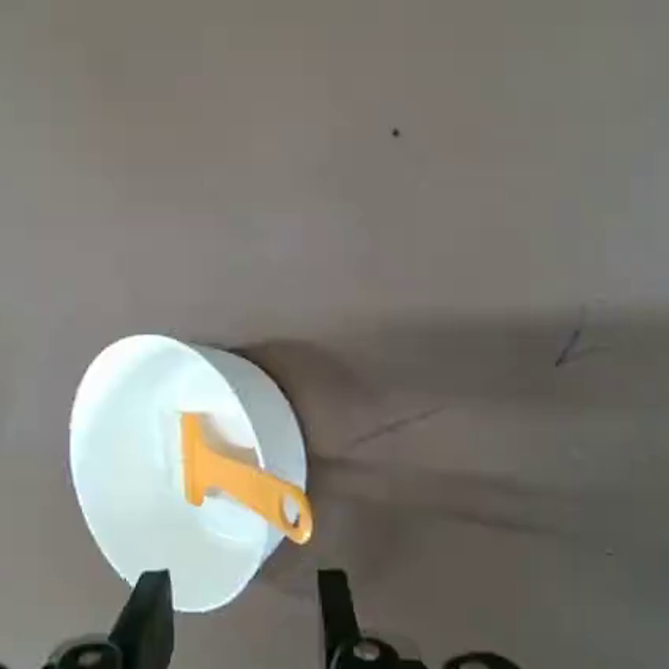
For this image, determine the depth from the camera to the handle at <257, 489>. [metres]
0.225

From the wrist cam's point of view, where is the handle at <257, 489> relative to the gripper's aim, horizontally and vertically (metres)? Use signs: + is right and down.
+0.000, -0.007

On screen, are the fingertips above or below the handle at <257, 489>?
below

